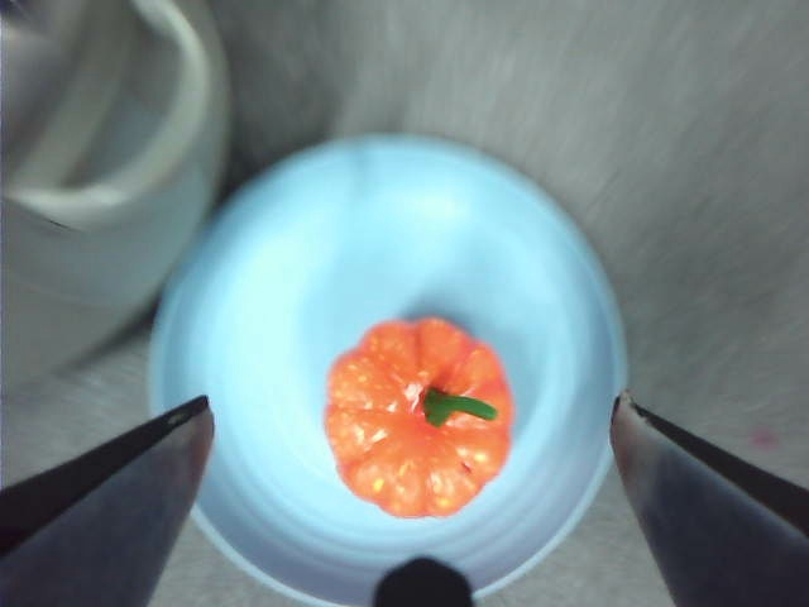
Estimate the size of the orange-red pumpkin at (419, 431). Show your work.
Physical size ≈ 7.2 cm
Edges: (419, 321), (419, 516)
Apparent size = 516 - 321 = 195 px
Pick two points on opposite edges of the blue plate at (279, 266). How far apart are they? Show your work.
Physical size ≈ 20.6 cm
Edges: (148, 388), (624, 352)
Apparent size = sqrt((624 - 148)^2 + (388 - 352)^2) = 477 px
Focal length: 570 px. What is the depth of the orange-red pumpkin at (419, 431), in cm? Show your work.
Distance = focal length * physical size / apparent size = 570 * 7.2 / 195 = 21.0 cm
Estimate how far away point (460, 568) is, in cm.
24.2
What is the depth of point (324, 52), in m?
0.299
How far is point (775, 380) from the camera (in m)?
0.267
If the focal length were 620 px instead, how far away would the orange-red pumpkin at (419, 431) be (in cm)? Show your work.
Distance = focal length * physical size / apparent size = 620 * 7.2 / 195 = 22.9 cm
